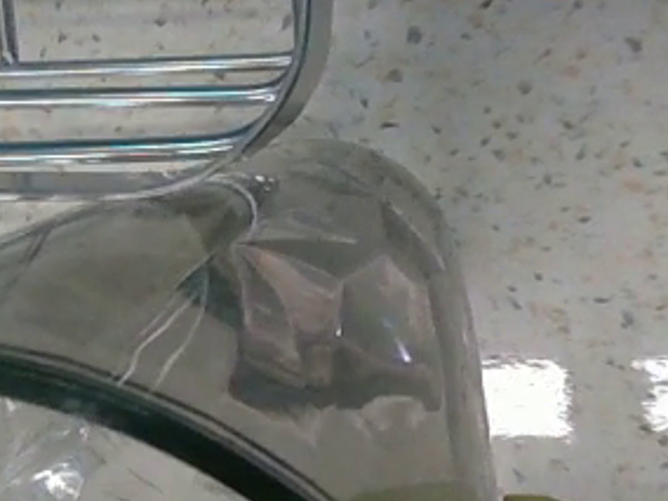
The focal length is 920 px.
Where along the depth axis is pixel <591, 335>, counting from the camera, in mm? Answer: 221
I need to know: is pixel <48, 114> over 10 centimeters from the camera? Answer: Yes
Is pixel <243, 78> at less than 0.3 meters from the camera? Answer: Yes
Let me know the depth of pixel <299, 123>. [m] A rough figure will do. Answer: 0.22
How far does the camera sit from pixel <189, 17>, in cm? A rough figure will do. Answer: 22
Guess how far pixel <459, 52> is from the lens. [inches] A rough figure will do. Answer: 8
